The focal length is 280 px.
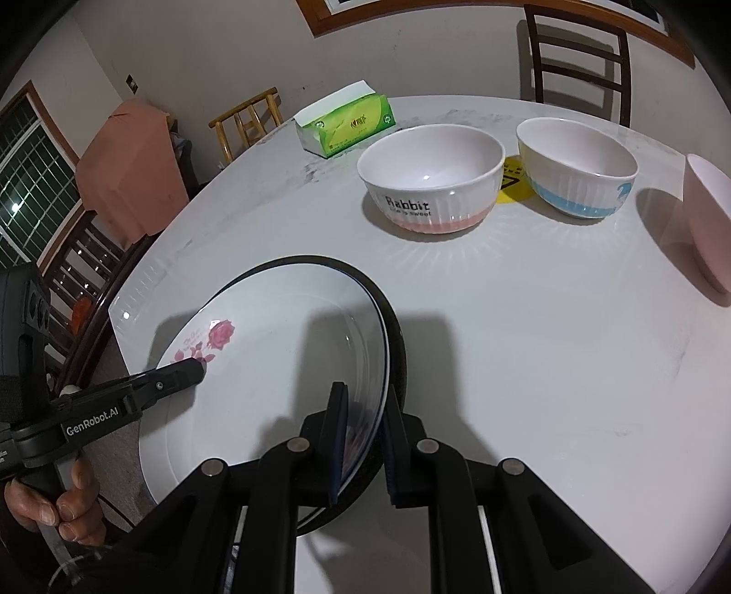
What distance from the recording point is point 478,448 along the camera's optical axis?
0.129m

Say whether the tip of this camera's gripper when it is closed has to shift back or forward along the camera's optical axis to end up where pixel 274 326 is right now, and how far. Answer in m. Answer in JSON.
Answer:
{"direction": "forward", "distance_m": 0.053}

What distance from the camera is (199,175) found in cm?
203.7

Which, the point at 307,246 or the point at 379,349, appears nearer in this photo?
the point at 379,349

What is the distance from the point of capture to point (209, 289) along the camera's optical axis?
28.7 cm

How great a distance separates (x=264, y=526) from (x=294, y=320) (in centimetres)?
13.9

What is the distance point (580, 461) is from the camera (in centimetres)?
10.2

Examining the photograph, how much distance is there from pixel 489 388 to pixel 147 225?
2.305 m

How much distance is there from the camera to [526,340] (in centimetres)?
15.0

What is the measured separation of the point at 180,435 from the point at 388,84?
127.8 cm

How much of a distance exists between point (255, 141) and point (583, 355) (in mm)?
1562

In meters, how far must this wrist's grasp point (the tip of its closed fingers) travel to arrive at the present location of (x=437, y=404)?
0.049

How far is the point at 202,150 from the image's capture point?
5.600 ft

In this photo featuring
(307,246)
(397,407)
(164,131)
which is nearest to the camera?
(397,407)

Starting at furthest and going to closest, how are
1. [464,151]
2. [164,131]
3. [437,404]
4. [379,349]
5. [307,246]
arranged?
1. [164,131]
2. [307,246]
3. [464,151]
4. [437,404]
5. [379,349]

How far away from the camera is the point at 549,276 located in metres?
0.165

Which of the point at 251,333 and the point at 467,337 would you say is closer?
the point at 467,337

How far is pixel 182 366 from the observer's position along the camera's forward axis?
158mm

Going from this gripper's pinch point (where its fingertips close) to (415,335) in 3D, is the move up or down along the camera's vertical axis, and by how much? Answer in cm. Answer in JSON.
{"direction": "up", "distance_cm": 2.4}

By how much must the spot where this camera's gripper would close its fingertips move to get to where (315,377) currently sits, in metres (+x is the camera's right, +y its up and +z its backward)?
(-0.027, 0.001, -0.027)

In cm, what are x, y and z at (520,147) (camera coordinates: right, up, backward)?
(12.9, 13.7, -17.2)

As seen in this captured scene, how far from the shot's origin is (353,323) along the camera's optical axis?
14.7 centimetres

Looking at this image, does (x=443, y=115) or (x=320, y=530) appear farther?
(x=443, y=115)

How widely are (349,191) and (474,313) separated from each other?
0.673 feet

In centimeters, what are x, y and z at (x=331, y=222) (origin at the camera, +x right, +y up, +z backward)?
(-2.9, 9.4, -27.2)

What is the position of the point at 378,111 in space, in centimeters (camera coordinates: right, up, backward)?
(2.7, 31.3, -34.6)

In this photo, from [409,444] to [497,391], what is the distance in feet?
0.287
